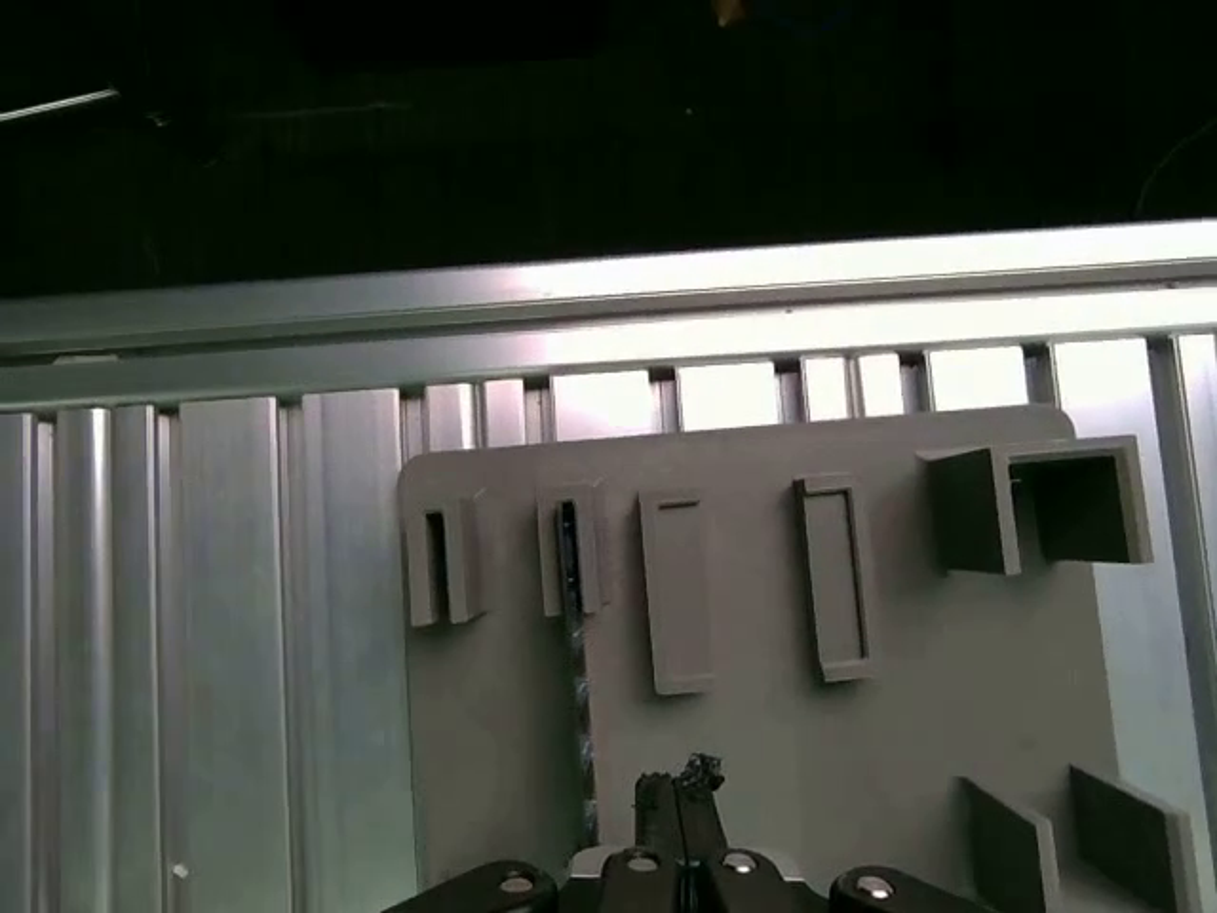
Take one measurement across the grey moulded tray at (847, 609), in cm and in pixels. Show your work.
Real size ≈ 20.8 cm
Opposite edges: (411, 702), (1104, 660)
Size in pixels = sqrt((1104 - 411)^2 + (702 - 660)^2) = 694 px
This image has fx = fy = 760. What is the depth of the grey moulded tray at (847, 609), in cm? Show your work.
Depth = focal length * real size / size in pixels = 760 * 20.8 / 694 = 22.8 cm
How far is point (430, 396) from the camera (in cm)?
23.4
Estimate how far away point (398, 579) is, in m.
0.230
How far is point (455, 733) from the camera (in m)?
0.224
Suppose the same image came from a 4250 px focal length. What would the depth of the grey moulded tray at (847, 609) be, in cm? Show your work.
Depth = focal length * real size / size in pixels = 4250 * 20.8 / 694 = 127.4 cm
